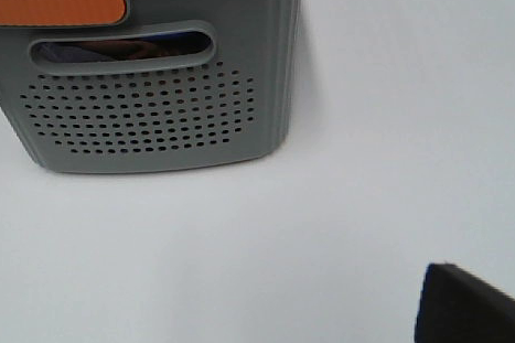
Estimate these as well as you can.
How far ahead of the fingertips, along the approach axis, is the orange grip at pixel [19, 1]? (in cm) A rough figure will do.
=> 23 cm forward.
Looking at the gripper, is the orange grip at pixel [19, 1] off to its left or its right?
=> Left, that's it.
